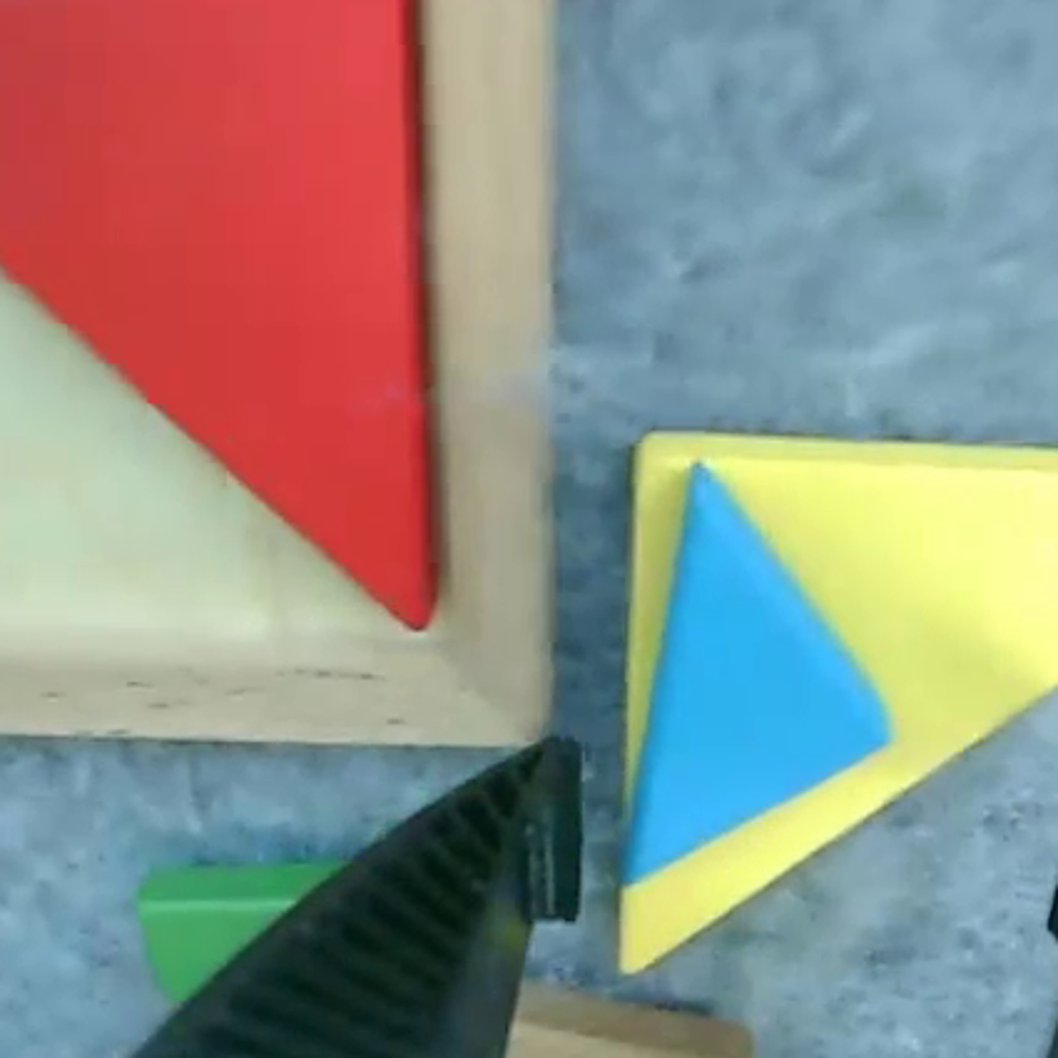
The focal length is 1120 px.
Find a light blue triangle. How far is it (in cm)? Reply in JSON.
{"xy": [765, 710], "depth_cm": 11.2}
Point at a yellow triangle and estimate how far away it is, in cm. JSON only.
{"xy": [977, 573], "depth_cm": 11.1}
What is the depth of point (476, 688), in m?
0.122
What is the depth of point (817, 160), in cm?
10.4
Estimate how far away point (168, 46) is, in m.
0.094
